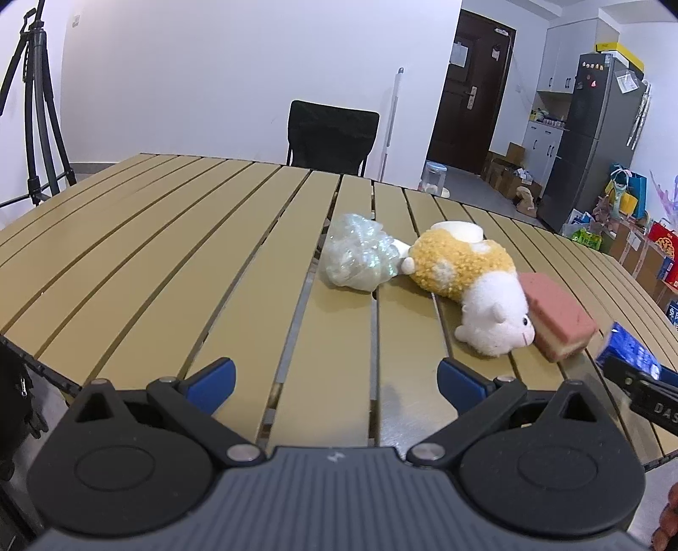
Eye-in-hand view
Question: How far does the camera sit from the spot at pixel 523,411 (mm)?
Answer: 81 mm

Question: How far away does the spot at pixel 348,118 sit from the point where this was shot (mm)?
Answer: 1147 mm

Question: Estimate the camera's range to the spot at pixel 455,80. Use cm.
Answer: 312.9 cm

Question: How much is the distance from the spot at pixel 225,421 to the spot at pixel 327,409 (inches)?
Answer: 2.3 in

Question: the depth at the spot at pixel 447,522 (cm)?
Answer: 3.9 cm

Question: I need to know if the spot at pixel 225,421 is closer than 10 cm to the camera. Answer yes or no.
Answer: No

